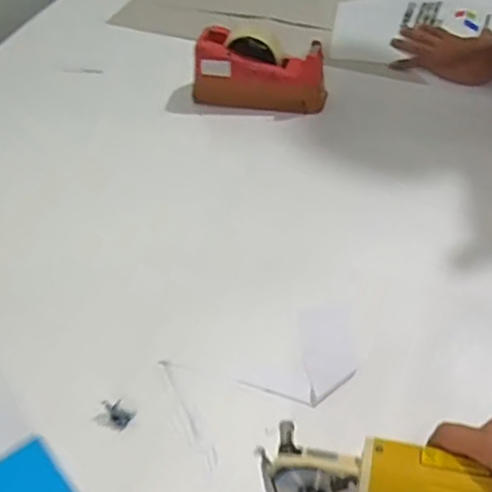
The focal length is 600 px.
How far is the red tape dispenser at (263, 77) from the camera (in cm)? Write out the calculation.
Edge pixels: (194, 64), (324, 75)
Actual size ≈ 19.3 cm
Apparent size = sqrt((324 - 194)^2 + (75 - 64)^2) = 130 px
Distance = focal length * actual size / apparent size = 600 * 19.3 / 130 = 89.1 cm
